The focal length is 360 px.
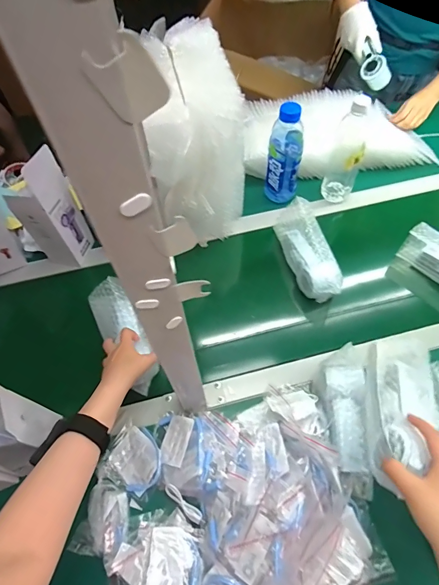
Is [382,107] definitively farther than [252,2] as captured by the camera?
No

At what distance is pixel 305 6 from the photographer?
1477mm

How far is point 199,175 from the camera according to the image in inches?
26.16

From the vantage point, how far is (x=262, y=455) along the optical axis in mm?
498

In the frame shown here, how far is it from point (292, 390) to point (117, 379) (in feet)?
0.909

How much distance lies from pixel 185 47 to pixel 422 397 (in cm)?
70.7

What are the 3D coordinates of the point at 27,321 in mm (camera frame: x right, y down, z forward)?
(-481, 73, 896)

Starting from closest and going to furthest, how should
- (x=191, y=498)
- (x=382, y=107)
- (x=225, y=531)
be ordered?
(x=225, y=531) < (x=191, y=498) < (x=382, y=107)

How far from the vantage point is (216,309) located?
0.996 metres

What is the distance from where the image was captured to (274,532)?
438mm

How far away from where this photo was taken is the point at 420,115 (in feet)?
2.955

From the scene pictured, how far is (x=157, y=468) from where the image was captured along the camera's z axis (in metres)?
0.526

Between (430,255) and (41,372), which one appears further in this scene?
(41,372)

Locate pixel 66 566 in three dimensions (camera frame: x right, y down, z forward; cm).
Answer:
(-20.6, 36.8, 48.1)

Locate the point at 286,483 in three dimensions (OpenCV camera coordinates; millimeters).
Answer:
(87, 249, 468)

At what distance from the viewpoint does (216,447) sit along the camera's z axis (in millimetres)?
520

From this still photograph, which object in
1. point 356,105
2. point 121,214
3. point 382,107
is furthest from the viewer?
point 382,107

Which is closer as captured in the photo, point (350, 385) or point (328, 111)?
point (350, 385)

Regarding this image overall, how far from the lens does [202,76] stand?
0.623 metres

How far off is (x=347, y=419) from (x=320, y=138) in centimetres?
63.0

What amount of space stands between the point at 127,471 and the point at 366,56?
1.041 metres

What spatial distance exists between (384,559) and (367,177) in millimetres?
763

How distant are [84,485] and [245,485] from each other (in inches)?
8.05
